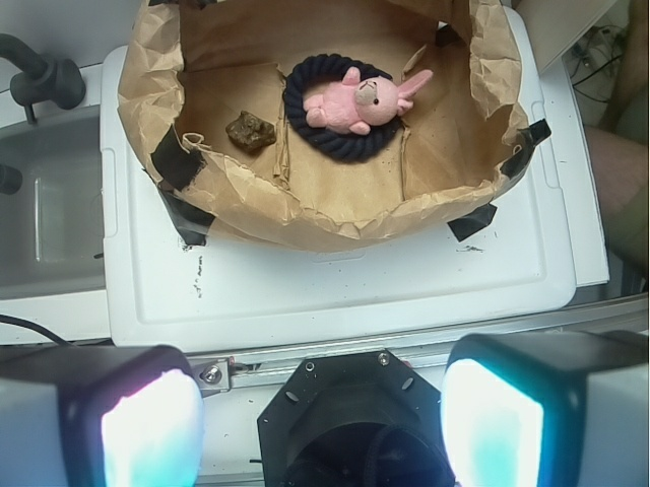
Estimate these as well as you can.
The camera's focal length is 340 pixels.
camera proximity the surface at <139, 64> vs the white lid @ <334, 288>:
surface at <139, 64>
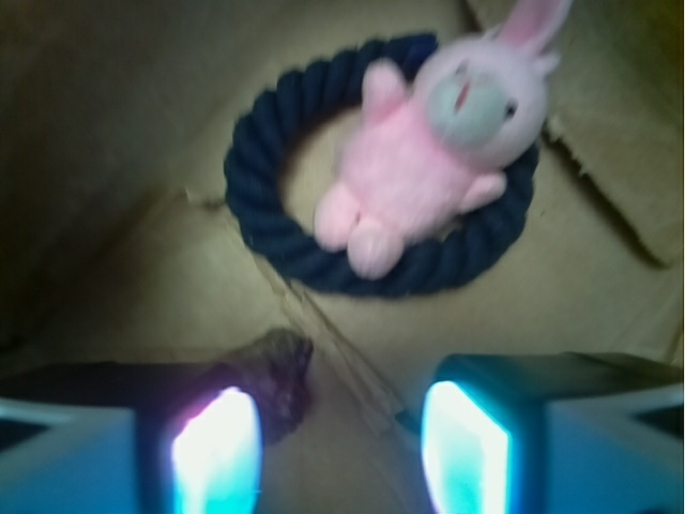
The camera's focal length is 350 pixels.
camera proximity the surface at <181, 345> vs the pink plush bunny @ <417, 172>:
pink plush bunny @ <417, 172>
